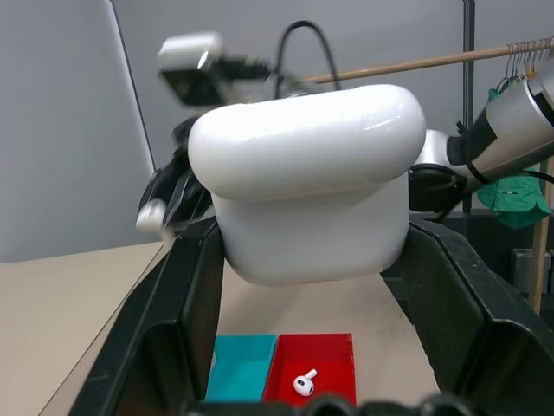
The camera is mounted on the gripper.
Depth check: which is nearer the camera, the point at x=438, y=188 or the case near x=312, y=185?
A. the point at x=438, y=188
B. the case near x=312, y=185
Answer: B.
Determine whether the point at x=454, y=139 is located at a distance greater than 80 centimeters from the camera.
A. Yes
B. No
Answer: B.
